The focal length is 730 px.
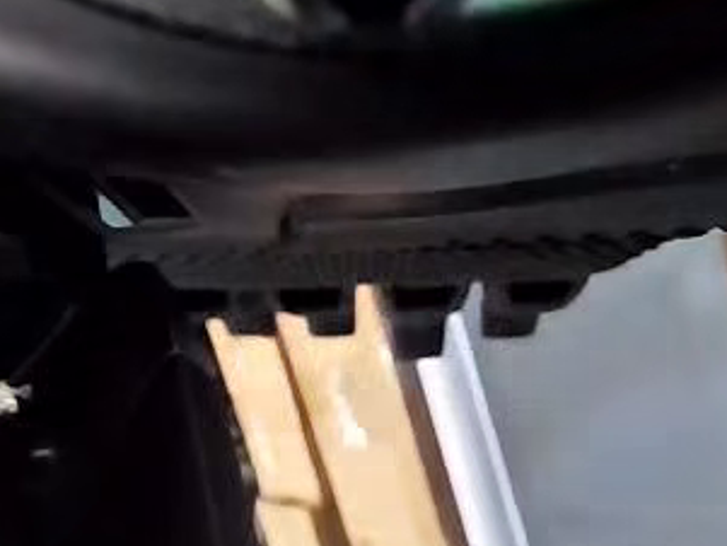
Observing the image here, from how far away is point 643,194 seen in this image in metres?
0.072

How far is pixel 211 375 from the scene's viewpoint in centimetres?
7.4

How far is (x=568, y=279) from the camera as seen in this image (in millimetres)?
102

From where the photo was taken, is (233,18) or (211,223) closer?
(233,18)

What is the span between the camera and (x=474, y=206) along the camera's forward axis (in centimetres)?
7.1

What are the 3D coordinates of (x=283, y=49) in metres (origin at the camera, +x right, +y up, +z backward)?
(-0.005, 0.015, -0.051)

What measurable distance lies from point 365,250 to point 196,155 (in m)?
0.029

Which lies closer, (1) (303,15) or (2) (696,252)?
(1) (303,15)

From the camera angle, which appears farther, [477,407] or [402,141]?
[477,407]

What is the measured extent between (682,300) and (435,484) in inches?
10.01

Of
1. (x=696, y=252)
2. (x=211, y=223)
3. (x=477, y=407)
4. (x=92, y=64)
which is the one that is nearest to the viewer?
(x=92, y=64)

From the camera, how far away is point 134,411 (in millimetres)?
60

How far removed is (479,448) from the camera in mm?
453

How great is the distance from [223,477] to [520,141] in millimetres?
40

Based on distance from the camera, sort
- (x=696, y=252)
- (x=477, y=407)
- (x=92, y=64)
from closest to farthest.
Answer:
(x=92, y=64) < (x=477, y=407) < (x=696, y=252)

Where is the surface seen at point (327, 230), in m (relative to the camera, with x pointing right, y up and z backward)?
(-0.004, 0.004, -0.074)

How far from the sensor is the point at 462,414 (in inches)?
17.71

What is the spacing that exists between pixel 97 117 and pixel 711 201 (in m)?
0.057

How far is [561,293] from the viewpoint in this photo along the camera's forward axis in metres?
0.111

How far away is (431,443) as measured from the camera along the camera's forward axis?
50.5cm

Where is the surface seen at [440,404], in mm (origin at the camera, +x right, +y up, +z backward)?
(48, -82, -451)

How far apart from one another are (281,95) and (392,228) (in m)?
0.025
